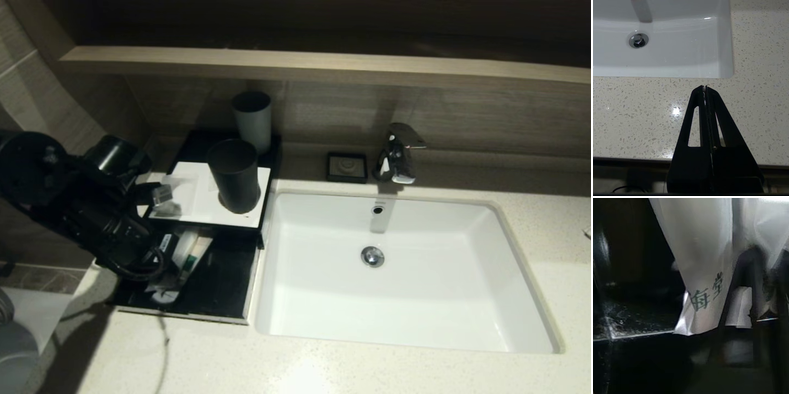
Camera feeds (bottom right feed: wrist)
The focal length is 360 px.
Need depth of the spot at pixel column 704, row 261 from the camera.

5.7 inches

How much distance separates the camera from the spot at pixel column 677, row 310?

6.8 inches

Give an estimate of the distance between the spot at pixel column 677, row 310 and the spot at pixel column 604, row 380.

1.7 inches

camera to the spot at pixel column 630, row 232 distance pls

5.9 inches

Between the spot at pixel column 630, row 232 and the spot at pixel column 639, row 273, how far is it?

0.8 inches

Tell me whether the spot at pixel column 708, row 245 is closer to the camera than the spot at pixel column 639, row 273. Write 1 for yes and 0 for no.

1

